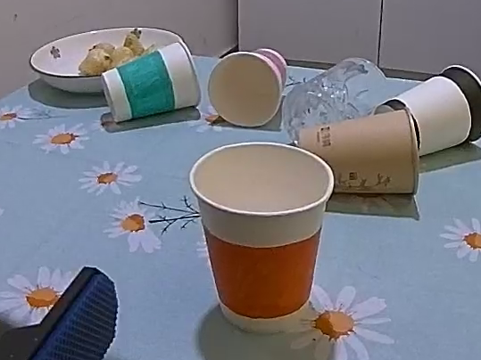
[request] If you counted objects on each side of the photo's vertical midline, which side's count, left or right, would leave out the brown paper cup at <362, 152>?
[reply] Left
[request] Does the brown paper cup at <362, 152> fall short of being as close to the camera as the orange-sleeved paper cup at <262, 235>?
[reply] Yes
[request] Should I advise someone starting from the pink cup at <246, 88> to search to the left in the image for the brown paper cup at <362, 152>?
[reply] No
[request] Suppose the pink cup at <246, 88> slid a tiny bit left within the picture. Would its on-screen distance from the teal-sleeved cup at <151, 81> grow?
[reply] No
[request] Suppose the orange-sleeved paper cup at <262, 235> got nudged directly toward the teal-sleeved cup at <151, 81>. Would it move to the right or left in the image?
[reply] Left
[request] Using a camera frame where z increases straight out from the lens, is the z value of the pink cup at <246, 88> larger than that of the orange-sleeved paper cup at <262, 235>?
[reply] Yes
